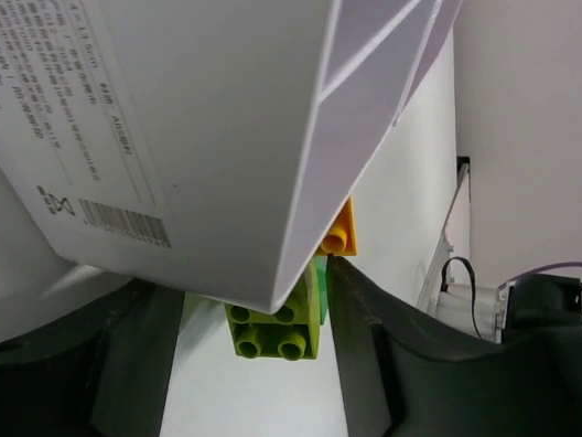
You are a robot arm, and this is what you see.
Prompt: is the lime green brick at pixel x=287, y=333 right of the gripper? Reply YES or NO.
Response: YES

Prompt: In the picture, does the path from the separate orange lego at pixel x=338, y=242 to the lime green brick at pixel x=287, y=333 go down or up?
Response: down

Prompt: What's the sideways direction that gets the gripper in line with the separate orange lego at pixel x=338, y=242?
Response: right

